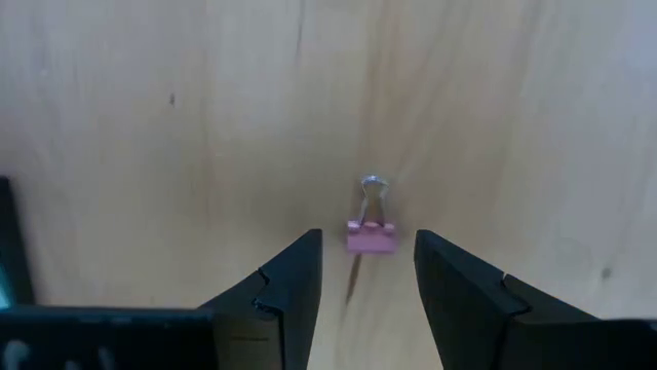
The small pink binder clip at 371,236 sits 0.6 cm from the gripper's fingertips.
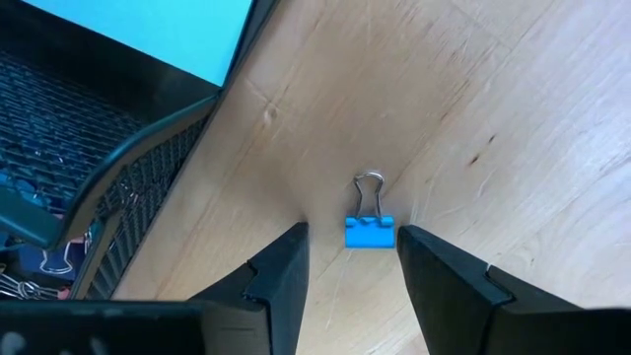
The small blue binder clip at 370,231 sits 0.8 cm from the gripper's fingertips.
